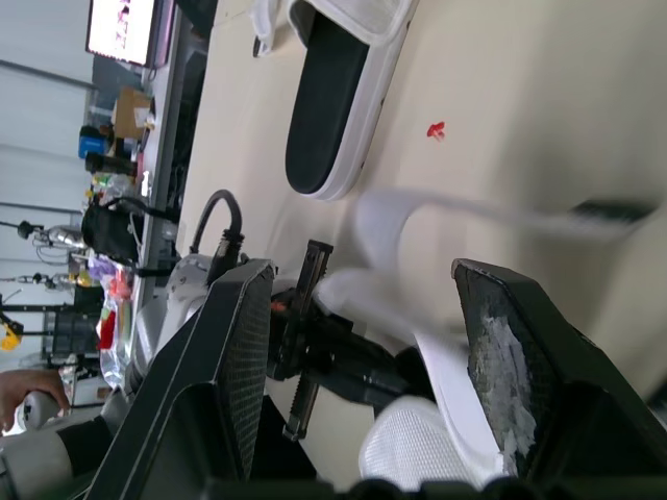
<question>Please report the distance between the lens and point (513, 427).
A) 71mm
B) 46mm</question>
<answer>A)</answer>
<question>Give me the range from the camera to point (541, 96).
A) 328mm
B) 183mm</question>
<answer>B)</answer>
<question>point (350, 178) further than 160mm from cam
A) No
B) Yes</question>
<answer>B)</answer>
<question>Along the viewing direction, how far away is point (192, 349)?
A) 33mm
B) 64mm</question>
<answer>B)</answer>
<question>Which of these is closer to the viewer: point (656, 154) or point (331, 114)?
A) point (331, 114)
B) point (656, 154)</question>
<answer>B)</answer>
